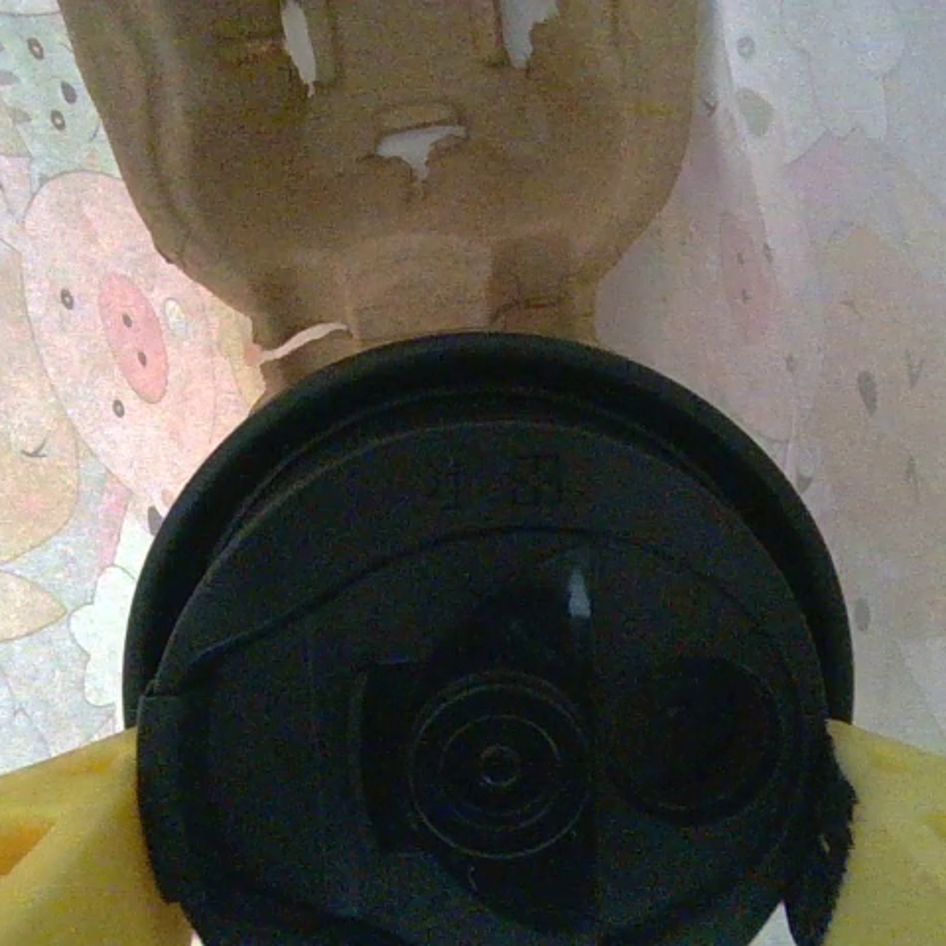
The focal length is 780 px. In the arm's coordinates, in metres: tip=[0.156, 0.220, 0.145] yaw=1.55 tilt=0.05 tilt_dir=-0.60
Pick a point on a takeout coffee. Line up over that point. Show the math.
Takeout coffee: pixel (495, 692)
Spot straight below the gripper: (488, 767)
Offset right in the picture ≈ 0.002 m
Offset up in the picture ≈ 0.021 m
Picture right, in the arm's axes = (cos(yaw), sin(yaw)) = (cos(1.55), sin(1.55)) = (0.021, 1.000)
Picture up, in the arm's axes = (-sin(yaw), cos(yaw)) = (-1.000, 0.021)
Move = offset right × picture right + offset up × picture up = 0.002 × (0.021, 1.000) + 0.021 × (-1.000, 0.021) = (-0.021, 0.002) m
Target = tip + move = (0.156, 0.220) + (-0.021, 0.002) = (0.135, 0.222) m
Length of the move = √((-0.021)² + 0.002²) = 0.021 m
Lined up to begin with (within 0.02 m)? 0.021 ≥ 0.02, so no
